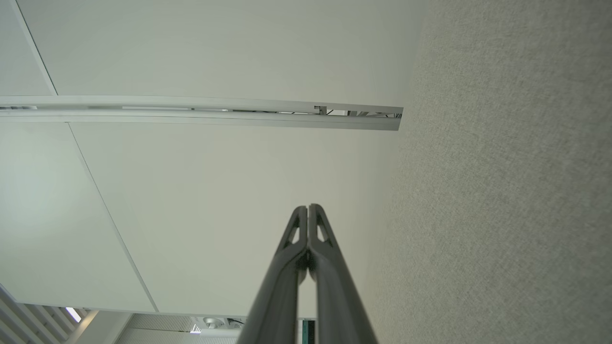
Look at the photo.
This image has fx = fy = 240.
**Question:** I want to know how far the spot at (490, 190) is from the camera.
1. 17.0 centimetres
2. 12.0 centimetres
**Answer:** 1.

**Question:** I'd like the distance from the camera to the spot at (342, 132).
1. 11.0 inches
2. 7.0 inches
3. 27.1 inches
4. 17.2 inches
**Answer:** 3.

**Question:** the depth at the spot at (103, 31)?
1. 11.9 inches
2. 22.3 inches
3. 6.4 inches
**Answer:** 2.

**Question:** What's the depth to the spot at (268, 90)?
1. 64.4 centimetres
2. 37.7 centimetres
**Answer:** 1.

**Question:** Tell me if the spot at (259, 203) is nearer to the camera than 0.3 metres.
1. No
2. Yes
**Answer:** 1.

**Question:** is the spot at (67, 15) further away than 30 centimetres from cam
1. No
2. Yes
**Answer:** 2.

